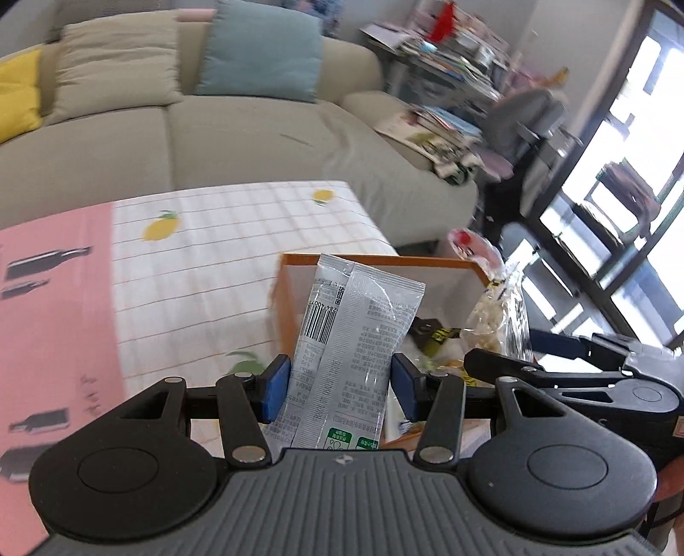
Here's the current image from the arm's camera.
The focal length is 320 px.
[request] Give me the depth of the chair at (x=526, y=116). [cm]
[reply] approximately 100.5 centimetres
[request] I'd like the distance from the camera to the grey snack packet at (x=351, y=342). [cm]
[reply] approximately 14.8 centimetres
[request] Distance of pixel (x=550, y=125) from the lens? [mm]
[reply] approximately 1031 millimetres
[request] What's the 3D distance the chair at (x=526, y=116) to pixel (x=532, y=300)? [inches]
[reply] approximately 50.8 inches
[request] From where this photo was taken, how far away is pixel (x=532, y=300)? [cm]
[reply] approximately 188.3 centimetres
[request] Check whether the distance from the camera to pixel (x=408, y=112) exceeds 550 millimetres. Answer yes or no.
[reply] yes
